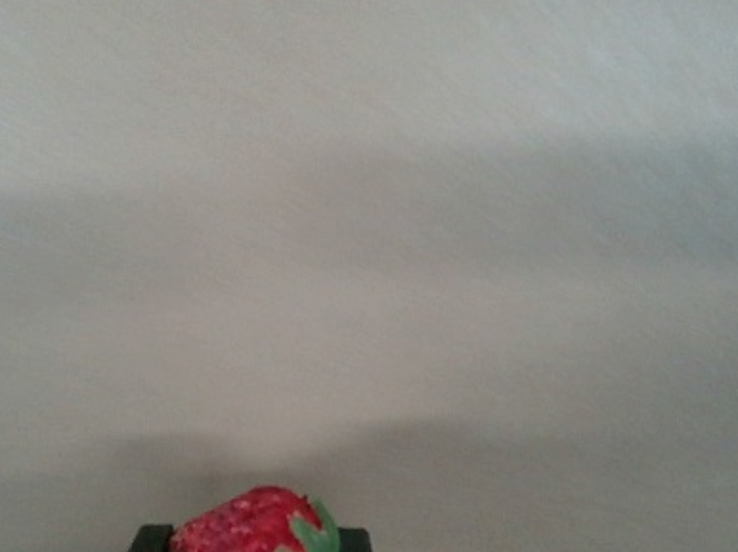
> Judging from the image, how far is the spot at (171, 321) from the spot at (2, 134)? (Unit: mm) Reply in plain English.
The direct distance between the spot at (171, 321) and the spot at (2, 134) works out to 61 mm.
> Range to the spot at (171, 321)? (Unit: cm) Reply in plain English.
The spot at (171, 321) appears at a camera distance of 18.3 cm.
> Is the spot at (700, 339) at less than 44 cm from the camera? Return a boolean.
True
